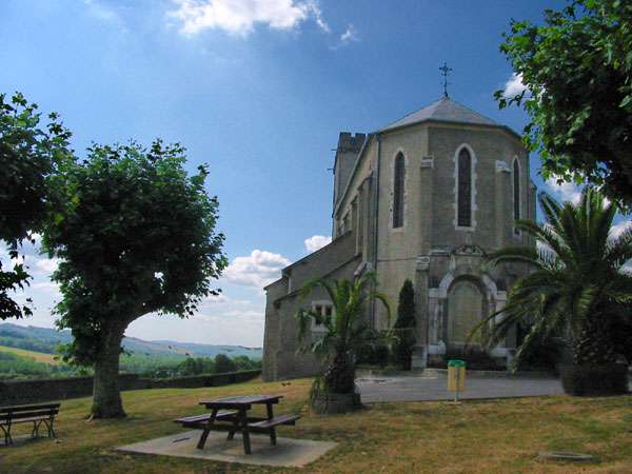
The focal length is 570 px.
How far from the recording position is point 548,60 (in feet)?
26.0

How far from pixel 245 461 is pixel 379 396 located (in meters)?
8.44

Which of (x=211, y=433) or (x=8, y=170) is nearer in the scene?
(x=8, y=170)

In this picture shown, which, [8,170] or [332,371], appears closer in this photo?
[8,170]

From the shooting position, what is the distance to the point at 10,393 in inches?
944

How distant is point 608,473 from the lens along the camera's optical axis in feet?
25.6

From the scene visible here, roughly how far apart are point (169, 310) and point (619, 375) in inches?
509

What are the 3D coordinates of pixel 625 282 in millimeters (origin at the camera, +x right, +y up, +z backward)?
(8266, -1225, -15258)

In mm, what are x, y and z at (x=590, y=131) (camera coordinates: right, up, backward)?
(3717, 1434, -7730)

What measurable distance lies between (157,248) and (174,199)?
57.3 inches

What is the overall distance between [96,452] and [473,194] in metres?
24.3

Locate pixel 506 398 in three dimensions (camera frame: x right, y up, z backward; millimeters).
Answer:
(5268, -4480, -15812)

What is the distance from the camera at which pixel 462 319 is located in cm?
2822

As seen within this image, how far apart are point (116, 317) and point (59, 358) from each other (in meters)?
1.89

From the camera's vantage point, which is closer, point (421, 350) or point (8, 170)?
point (8, 170)

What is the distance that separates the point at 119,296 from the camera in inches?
624

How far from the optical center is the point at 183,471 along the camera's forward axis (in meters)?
8.77

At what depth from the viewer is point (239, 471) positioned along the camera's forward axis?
28.7 ft

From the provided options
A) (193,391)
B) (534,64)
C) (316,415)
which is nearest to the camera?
(534,64)

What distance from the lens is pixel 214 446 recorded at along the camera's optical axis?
34.9 feet

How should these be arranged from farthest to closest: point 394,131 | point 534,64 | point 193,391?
1. point 394,131
2. point 193,391
3. point 534,64

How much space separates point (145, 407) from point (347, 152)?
132ft

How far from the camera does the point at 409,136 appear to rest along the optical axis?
3145cm
